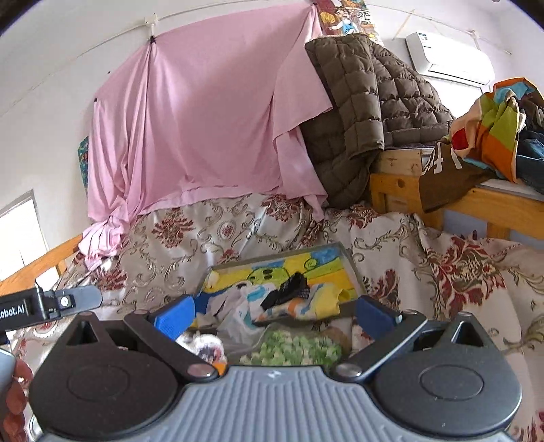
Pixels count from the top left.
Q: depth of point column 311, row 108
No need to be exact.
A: Depth: 78 cm.
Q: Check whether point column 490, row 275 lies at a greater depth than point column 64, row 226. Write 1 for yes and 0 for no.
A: 0
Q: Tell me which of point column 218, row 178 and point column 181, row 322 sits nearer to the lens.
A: point column 181, row 322
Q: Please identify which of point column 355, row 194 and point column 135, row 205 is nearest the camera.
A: point column 355, row 194
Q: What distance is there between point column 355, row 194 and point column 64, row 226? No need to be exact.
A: About 158 cm.
